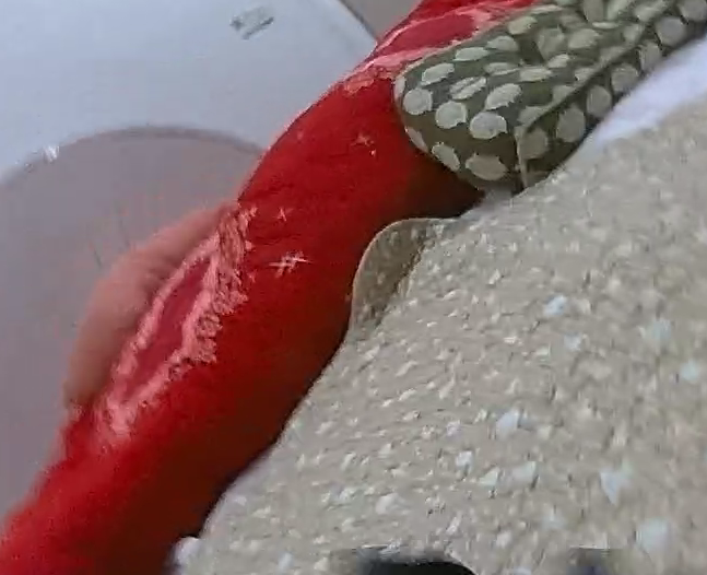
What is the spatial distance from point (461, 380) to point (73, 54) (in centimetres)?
186.6

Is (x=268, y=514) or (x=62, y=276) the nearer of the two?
(x=268, y=514)

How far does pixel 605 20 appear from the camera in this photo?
0.745 metres

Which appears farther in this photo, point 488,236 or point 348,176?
point 348,176

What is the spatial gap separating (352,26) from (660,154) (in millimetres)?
2234

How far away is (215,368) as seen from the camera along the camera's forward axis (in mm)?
663

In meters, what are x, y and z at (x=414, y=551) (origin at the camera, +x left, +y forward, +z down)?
(-0.029, 0.325, 0.134)

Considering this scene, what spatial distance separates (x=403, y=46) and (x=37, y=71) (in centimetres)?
135.2

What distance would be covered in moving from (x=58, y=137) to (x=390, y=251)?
1414 mm

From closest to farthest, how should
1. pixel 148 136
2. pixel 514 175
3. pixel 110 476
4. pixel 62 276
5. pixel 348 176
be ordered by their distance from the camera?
pixel 110 476 < pixel 514 175 < pixel 348 176 < pixel 62 276 < pixel 148 136

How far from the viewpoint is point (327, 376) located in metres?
0.665

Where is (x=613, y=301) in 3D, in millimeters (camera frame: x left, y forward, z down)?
(-146, 362, 5)

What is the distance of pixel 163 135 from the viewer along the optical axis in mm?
1877

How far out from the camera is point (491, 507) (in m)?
0.306

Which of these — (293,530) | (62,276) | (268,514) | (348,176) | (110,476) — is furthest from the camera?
(62,276)

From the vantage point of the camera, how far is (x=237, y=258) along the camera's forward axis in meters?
0.776

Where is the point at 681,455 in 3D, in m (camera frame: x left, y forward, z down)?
(-0.128, 0.236, 0.064)

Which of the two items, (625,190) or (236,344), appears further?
(236,344)

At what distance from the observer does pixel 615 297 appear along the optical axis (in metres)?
0.361

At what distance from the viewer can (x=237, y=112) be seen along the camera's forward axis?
2.085 meters

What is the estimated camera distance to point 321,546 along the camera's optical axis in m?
0.405

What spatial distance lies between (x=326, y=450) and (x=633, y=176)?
12.85 inches

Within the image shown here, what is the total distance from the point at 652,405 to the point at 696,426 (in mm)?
33
